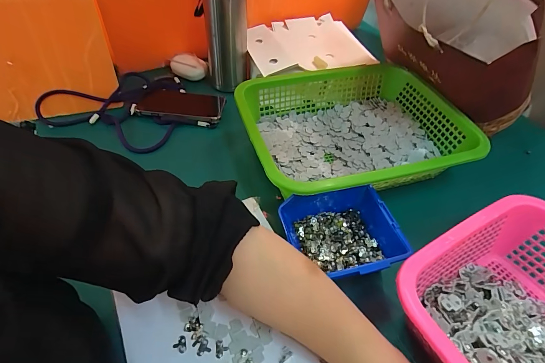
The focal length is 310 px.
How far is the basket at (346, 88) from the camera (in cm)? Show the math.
Edge pixels: (256, 154), (481, 130)
Physical size ≈ 38.2 cm
Size in the image = √((481 − 256)² + (154 − 130)²) = 226 px
Distance = focal length × physical size ÷ size in the image = 310 × 38.2 ÷ 226 = 52.4 cm
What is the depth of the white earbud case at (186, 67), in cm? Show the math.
Edge pixels: (170, 59), (207, 74)
Physical size ≈ 8.9 cm
Size in the image = √((207 − 170)² + (74 − 59)²) = 40 px
Distance = focal length × physical size ÷ size in the image = 310 × 8.9 ÷ 40 = 69.0 cm
